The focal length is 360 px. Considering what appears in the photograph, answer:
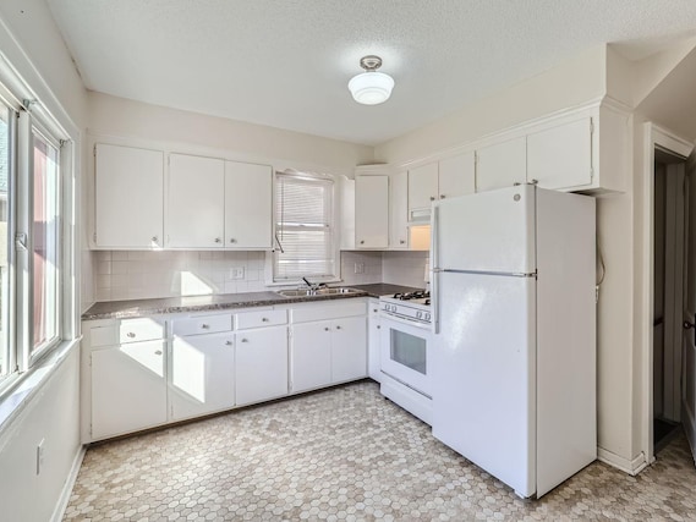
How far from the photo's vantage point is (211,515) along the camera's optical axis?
1915mm

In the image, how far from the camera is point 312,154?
12.5ft

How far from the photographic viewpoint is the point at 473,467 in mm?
2244

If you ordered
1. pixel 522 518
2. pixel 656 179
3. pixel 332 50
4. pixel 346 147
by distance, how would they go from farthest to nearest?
pixel 346 147 > pixel 656 179 > pixel 332 50 > pixel 522 518

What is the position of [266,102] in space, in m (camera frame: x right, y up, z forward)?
(-0.66, 1.29, 2.95)

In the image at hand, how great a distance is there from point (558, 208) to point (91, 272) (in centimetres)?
339

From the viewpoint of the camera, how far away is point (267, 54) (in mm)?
2223

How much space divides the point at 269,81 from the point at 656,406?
4.02 m

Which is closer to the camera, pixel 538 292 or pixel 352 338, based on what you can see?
pixel 538 292

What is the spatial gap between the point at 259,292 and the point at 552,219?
2678 millimetres

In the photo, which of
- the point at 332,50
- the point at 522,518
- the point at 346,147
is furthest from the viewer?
the point at 346,147

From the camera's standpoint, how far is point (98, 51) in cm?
226

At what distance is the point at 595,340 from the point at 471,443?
3.42 ft

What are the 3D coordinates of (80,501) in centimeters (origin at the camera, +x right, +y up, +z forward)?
(-146, -132, 205)

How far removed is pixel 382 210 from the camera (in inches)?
154

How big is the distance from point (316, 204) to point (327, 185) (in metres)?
0.26

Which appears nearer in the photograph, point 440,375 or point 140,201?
point 440,375

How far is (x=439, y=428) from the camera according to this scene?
8.18 feet

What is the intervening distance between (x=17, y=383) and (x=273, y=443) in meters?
1.55

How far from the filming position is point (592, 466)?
2.22m

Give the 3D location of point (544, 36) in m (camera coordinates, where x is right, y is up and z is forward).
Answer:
(1.10, 1.26, 1.96)

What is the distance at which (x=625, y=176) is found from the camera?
7.11ft

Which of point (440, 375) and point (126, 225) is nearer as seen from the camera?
point (440, 375)
